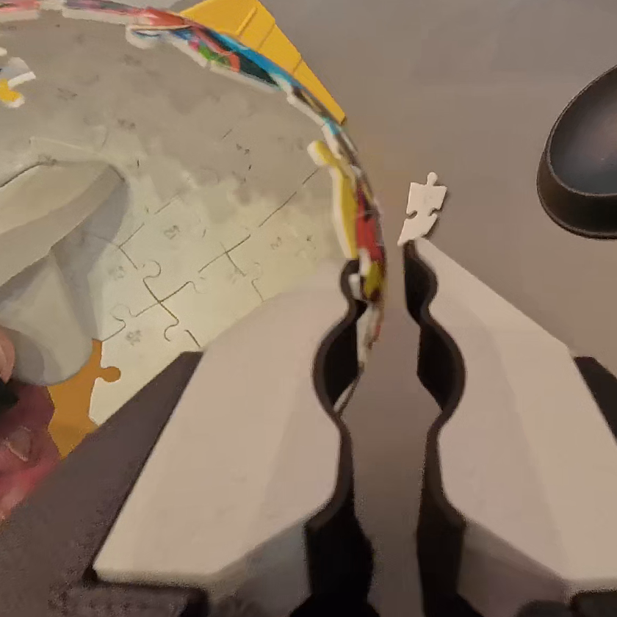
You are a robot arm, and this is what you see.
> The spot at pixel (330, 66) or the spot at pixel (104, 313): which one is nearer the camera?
The spot at pixel (104, 313)
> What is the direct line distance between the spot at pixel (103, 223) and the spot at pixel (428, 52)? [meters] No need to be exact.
~0.26 metres
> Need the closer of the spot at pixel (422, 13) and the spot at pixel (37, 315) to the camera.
The spot at pixel (37, 315)
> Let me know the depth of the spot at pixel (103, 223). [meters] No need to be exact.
~0.21 metres
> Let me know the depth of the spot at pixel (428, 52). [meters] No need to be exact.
~0.38 metres
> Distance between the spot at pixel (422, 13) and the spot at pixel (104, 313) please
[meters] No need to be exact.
~0.33 metres
